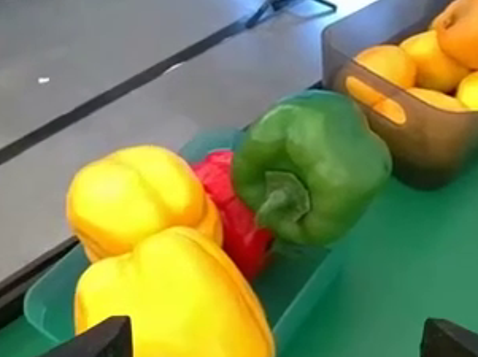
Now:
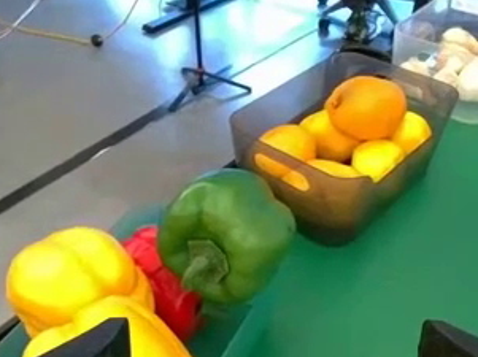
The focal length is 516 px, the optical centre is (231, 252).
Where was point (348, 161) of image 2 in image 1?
[453, 92]
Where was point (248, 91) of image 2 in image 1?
[333, 9]
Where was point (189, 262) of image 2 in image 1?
[266, 196]
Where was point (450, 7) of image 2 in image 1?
out of view
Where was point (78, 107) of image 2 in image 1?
[153, 17]
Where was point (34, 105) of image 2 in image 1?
[109, 13]
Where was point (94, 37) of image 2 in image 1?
out of view
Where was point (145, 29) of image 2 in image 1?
out of view
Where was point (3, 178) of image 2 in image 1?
[76, 88]
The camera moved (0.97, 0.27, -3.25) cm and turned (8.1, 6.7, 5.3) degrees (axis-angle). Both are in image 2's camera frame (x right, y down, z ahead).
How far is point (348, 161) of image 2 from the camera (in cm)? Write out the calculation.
In image 1: (453, 92)
Lens distortion: small
Corrected for the turn = (453, 92) rotated by (-8.1, -6.7, -5.3) degrees = (367, 158)
Shift in x = 367 - 348 = 19 px
Pixels from centre = 367 - 231 = 136 px
Depth = (focal length * move right - pixels from centre * move ahead) / shift = (516 * 0.97 - 136 * (-3.25)) / 19 = (500.52 - (-442)) / 19 = 942.52 / 19 = 49.6 cm
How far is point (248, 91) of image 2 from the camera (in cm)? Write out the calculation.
In image 1: (333, 9)
Lens distortion: small
Corrected for the turn = (333, 9) rotated by (-8.1, -6.7, -5.3) degrees = (250, 91)
Shift in x = 250 - 248 = 2 px, too small to triangulate
Estimated depth: about 230.4 cm
